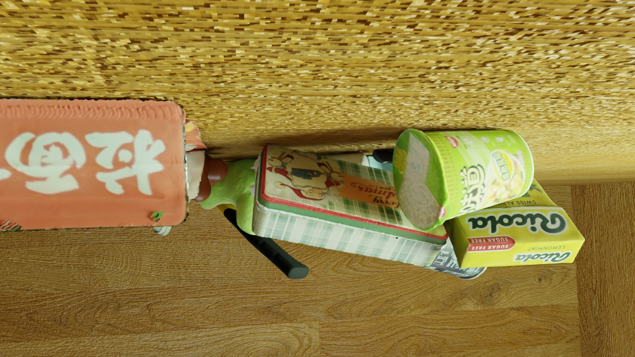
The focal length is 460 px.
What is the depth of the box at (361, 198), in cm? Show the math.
Endpoints: (254, 191), (445, 229)
True size ≈ 21.3 cm
Apparent size = √((445 - 254)² + (229 - 191)²) = 195 px
Depth = focal length · true size / apparent size = 460 · 21.3 / 195 = 50.2 cm
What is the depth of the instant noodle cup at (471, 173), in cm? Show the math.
Endpoints: (393, 178), (533, 178)
True size ≈ 13.7 cm
Apparent size = 533 - 393 = 140 px
Depth = focal length · true size / apparent size = 460 · 13.7 / 140 = 45.0 cm
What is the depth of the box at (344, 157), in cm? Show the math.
Endpoints: (249, 187), (368, 159)
True size ≈ 16.1 cm
Apparent size = √((368 - 249)² + (187 - 159)²) = 122 px
Depth = focal length · true size / apparent size = 460 · 16.1 / 122 = 60.7 cm
